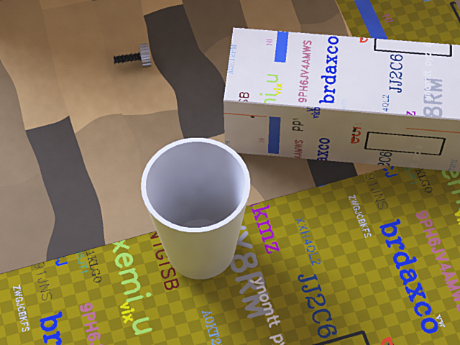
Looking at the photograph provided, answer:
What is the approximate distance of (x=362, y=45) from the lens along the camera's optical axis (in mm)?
784

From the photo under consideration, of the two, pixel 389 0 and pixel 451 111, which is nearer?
pixel 451 111

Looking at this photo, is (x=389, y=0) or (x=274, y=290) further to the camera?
(x=389, y=0)

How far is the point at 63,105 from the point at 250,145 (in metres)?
0.156

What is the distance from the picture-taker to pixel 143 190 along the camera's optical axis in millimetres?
696

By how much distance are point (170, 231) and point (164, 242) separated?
0.039m

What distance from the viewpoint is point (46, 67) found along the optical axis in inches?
34.04

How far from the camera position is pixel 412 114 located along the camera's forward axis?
0.752 meters

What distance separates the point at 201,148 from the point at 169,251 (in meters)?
0.077

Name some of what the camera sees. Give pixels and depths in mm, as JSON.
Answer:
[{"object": "cup", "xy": [197, 200], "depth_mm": 768}]

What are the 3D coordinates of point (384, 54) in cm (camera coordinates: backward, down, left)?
(-78.0, -8.7, -11.3)

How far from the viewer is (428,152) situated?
791 millimetres

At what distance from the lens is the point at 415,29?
88.1 cm

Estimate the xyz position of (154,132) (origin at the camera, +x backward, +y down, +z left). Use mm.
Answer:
(-831, -31, 59)

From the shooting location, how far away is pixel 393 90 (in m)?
0.763

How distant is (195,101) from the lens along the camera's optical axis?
84.6 cm

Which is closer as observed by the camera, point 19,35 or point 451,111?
point 451,111

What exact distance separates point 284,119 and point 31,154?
0.201 m
